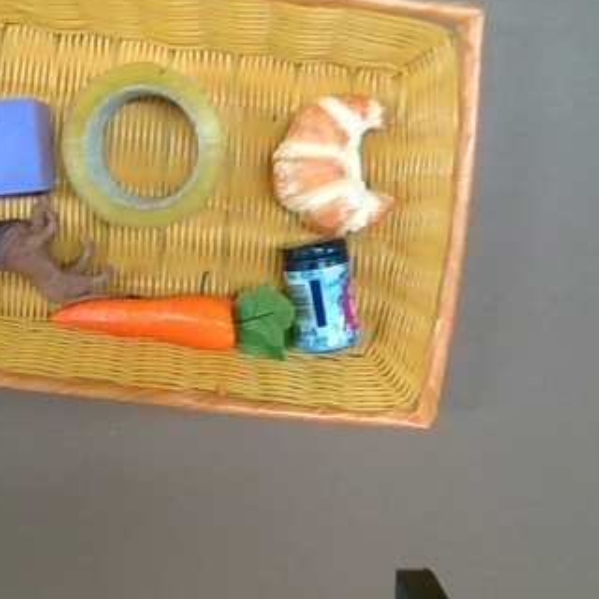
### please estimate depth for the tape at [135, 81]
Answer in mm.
488 mm.

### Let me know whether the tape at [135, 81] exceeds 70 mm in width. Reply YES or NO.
YES.

